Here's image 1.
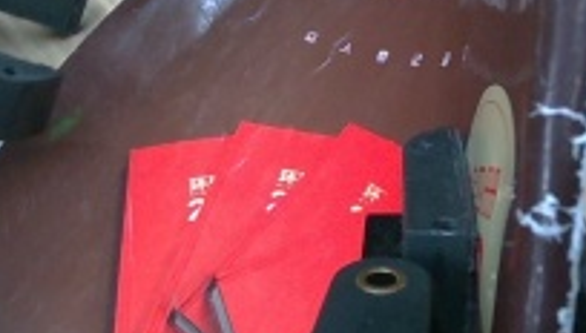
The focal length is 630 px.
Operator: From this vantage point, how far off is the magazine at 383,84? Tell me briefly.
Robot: Looks like 6.3in.
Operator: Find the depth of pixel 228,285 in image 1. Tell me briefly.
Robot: Its depth is about 5.5in.
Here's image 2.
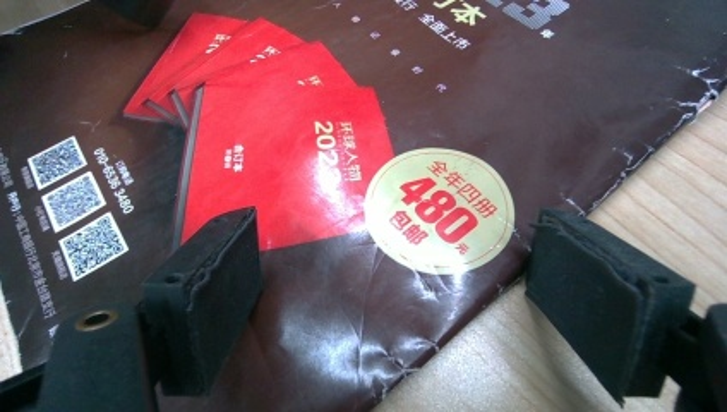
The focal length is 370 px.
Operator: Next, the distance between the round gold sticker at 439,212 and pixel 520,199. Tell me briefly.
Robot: Approximately 0.9in.
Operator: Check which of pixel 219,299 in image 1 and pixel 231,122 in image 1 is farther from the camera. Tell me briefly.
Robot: Pixel 231,122 in image 1 is more distant.
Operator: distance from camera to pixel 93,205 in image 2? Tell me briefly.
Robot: Estimated at 4.1in.
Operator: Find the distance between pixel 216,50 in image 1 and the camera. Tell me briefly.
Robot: I'd say 7.5in.
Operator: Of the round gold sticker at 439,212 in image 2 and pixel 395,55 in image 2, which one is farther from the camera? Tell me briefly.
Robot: Pixel 395,55 in image 2, by depth.
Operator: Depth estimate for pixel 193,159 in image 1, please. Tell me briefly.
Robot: Its depth is about 6.8in.
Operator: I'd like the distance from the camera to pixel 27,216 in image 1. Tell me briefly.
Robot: Estimated at 7.3in.
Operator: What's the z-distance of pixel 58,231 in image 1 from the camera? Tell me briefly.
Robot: 7.0in from the camera.
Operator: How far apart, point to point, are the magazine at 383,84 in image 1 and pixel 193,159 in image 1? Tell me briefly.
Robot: The distance is about 2.1in.
